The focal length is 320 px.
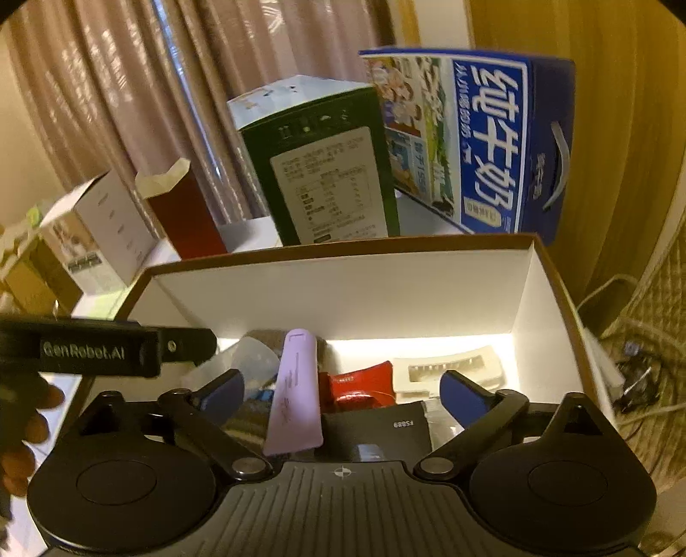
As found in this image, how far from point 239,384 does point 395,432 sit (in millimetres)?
121

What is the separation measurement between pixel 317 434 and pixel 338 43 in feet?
4.08

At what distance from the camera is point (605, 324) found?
585 mm

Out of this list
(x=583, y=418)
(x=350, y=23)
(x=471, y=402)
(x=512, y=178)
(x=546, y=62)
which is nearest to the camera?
(x=583, y=418)

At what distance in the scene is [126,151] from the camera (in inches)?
44.24

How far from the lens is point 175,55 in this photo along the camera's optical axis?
852 millimetres

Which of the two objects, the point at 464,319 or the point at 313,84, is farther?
the point at 313,84

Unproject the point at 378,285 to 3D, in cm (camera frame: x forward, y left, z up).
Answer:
(24.7, -2.8, 0.8)

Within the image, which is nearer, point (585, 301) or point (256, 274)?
point (256, 274)

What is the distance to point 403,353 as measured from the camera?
28.6 centimetres

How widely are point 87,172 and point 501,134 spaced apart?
1.89m

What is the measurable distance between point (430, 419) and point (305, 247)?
0.15 m

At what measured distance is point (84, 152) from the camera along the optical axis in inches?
44.68

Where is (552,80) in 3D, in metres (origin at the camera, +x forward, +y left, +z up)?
(0.185, -0.182, 0.187)

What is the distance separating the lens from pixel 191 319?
0.33 m

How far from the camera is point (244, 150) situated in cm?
24.2

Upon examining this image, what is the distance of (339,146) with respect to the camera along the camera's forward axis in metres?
0.26

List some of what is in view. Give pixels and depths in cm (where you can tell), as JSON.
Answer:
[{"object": "lilac tube", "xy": [295, 390], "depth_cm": 22.6}, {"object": "white plastic holder", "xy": [450, 366]}, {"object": "red packet", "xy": [362, 381], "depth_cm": 24.8}, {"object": "black box", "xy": [377, 428], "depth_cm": 20.0}]
